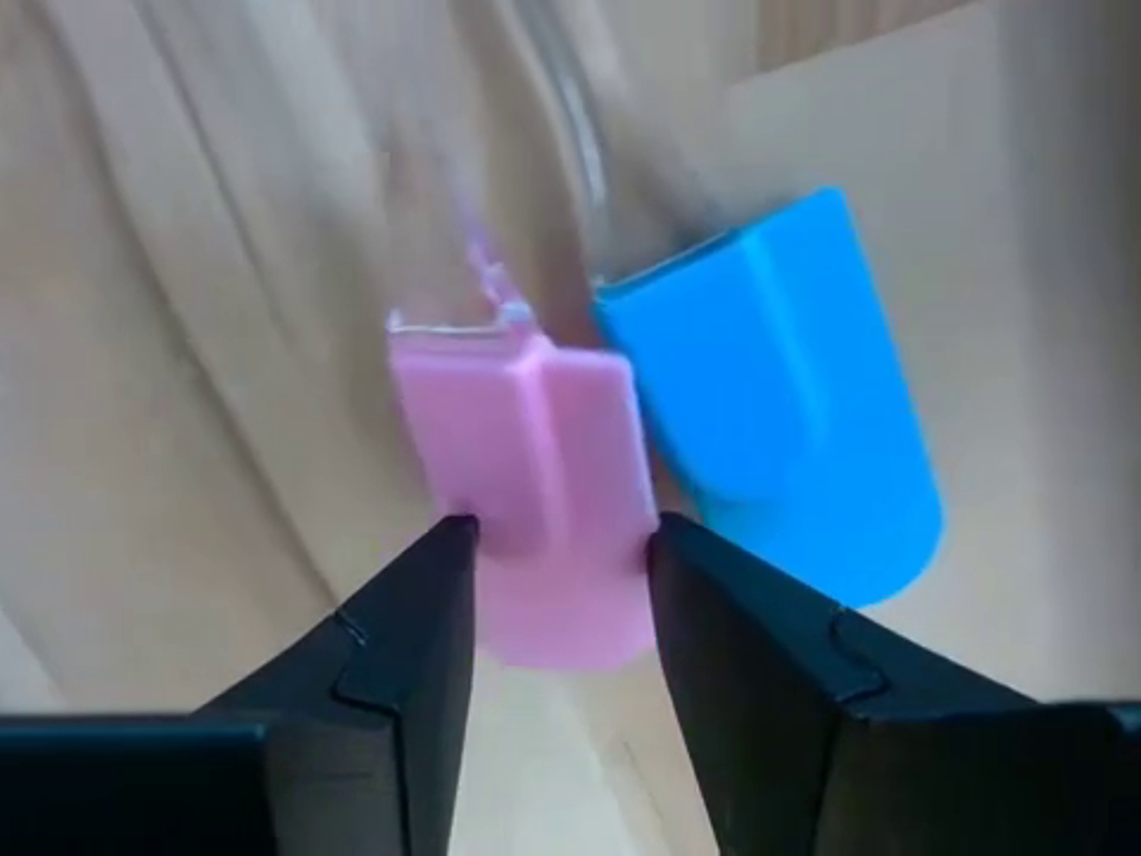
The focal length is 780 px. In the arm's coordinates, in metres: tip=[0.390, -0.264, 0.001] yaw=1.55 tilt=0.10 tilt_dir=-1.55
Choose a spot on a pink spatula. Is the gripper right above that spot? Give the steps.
Pink spatula: at (540, 479)
Spot straight below the gripper: (576, 554)
Error right in the image: about -0.004 m
Error up in the image: about 0.013 m
Image right, in the arm's axes = (cos(yaw), sin(yaw)) = (cos(1.55), sin(1.55)) = (0.021, 1.000)
Image up, in the arm's axes = (-sin(yaw), cos(yaw)) = (-1.000, 0.021)
Move = error right * image right + error up * image up = -0.004 * (0.021, 1.000) + 0.013 * (-1.000, 0.021) = (-0.013, -0.004) m
New position = tip + move = (0.390, -0.264) + (-0.013, -0.004) = (0.377, -0.268) m
Distance to move = sqrt((-0.013)^2 + (-0.004)^2) = 0.014 m
Lined up (within 0.02 m)? 0.014 < 0.02, so yes
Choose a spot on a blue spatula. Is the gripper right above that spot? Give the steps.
Blue spatula: at (778, 393)
Spot straight below the gripper: (576, 554)
Error right in the image: about 0.024 m
Error up in the image: about 0.025 m
Image right, in the arm's axes = (cos(yaw), sin(yaw)) = (cos(1.55), sin(1.55)) = (0.021, 1.000)
Image up, in the arm's axes = (-sin(yaw), cos(yaw)) = (-1.000, 0.021)
Move = error right * image right + error up * image up = 0.024 * (0.021, 1.000) + 0.025 * (-1.000, 0.021) = (-0.024, 0.025) m
New position = tip + move = (0.390, -0.264) + (-0.024, 0.025) = (0.366, -0.239) m
Distance to move = sqrt((-0.024)^2 + 0.025^2) = 0.035 m
Lined up (within 0.02 m)? 0.035 >= 0.02, so no
